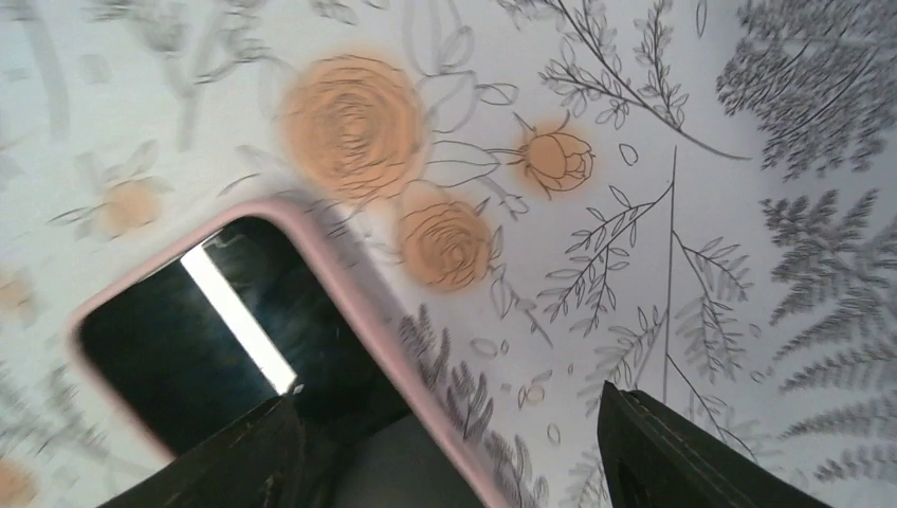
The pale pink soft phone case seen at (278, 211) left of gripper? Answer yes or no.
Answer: yes
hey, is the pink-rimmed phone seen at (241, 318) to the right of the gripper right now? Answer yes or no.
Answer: no
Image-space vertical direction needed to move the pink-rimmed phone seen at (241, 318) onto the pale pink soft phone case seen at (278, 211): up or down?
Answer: up
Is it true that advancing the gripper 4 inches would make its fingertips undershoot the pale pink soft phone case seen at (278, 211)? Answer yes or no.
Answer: no
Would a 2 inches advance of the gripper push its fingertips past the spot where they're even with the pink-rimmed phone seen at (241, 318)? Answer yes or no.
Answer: yes
